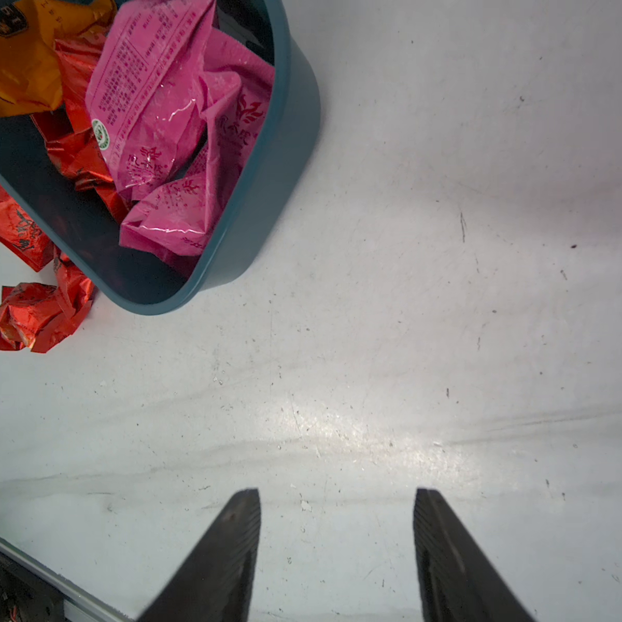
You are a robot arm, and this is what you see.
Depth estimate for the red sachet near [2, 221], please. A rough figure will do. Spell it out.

Twenty-six centimetres.

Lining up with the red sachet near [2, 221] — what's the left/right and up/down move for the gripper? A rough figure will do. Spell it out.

Twenty-five centimetres to the left, then three centimetres up.

